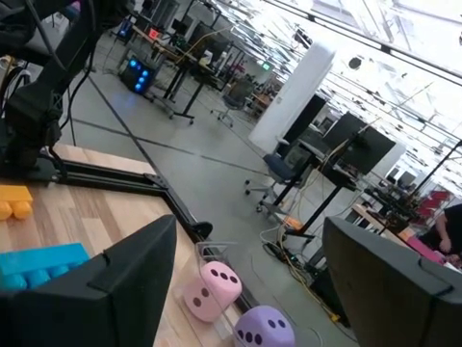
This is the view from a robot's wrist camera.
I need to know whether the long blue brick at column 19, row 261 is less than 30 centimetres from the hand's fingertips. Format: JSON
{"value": false}
